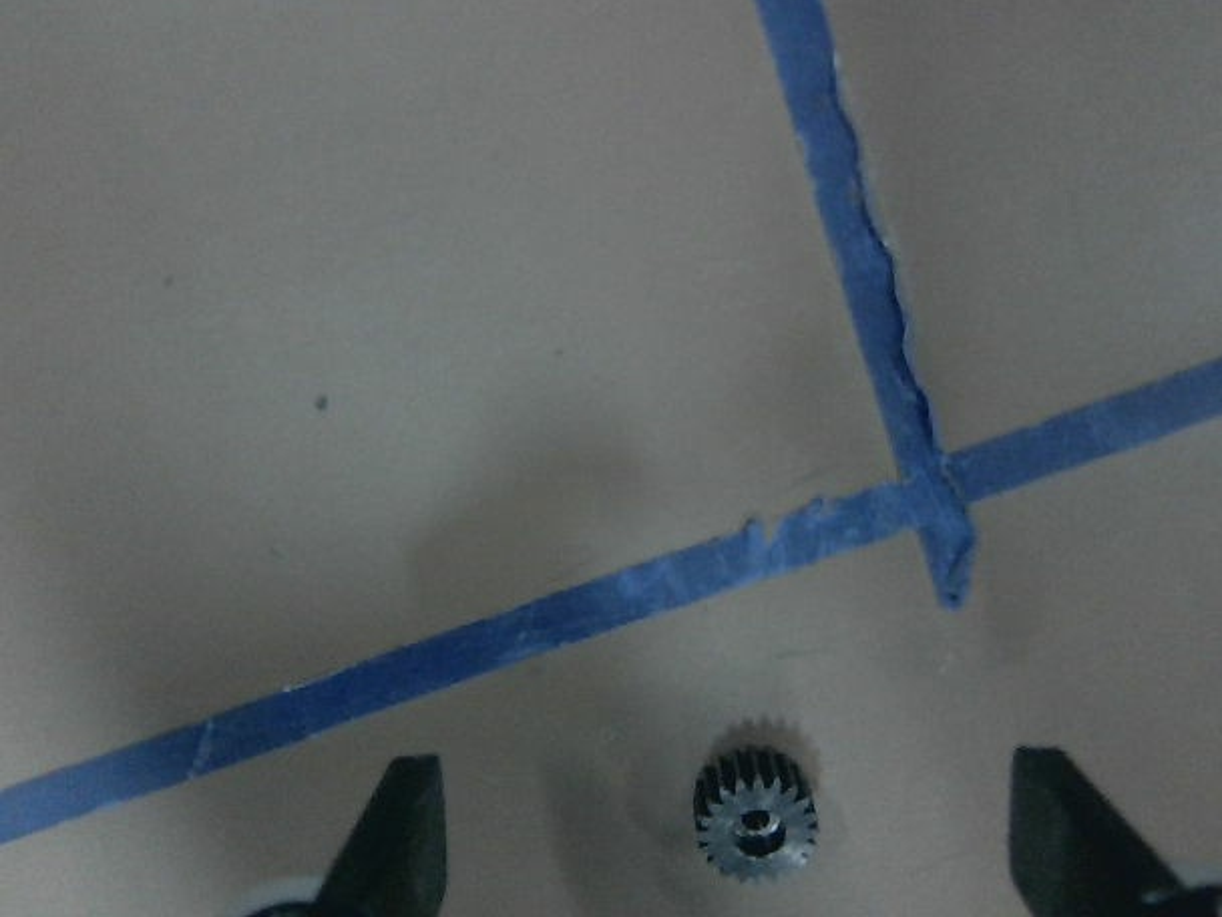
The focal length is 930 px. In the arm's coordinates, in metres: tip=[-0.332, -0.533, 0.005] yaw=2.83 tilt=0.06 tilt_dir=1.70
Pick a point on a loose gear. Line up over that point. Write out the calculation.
Loose gear: at (754, 823)
Where the gripper would land: (714, 735)
Offset right in the picture ≈ 0.007 m
Offset up in the picture ≈ -0.015 m
Picture right, in the arm's axes = (cos(yaw), sin(yaw)) = (cos(2.83), sin(2.83)) = (-0.952, 0.307)
Picture up, in the arm's axes = (-sin(yaw), cos(yaw)) = (-0.307, -0.952)
Move = offset right * picture right + offset up * picture up = 0.007 * (-0.952, 0.307) + (-0.015) * (-0.307, -0.952) = (-0.002, 0.016) m
Target = tip + move = (-0.332, -0.533) + (-0.002, 0.016) = (-0.334, -0.517) m
Distance to move = sqrt((-0.002)^2 + 0.016^2) = 0.016 m
Lined up before the move (within 0.02 m)? 0.016 < 0.02, so yes
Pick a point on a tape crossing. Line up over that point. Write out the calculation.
Tape crossing: at (929, 501)
Where the gripper would land: (714, 735)
Offset right in the picture ≈ 0.038 m
Offset up in the picture ≈ 0.044 m
Picture right, in the arm's axes = (cos(yaw), sin(yaw)) = (cos(2.83), sin(2.83)) = (-0.952, 0.307)
Picture up, in the arm's axes = (-sin(yaw), cos(yaw)) = (-0.307, -0.952)
Move = offset right * picture right + offset up * picture up = 0.038 * (-0.952, 0.307) + 0.044 * (-0.307, -0.952) = (-0.050, -0.030) m
Target = tip + move = (-0.332, -0.533) + (-0.050, -0.030) = (-0.382, -0.563) m
Distance to move = sqrt((-0.050)^2 + (-0.030)^2) = 0.058 m
Lined up before the move (within 0.02 m)? 0.058 >= 0.02, so no
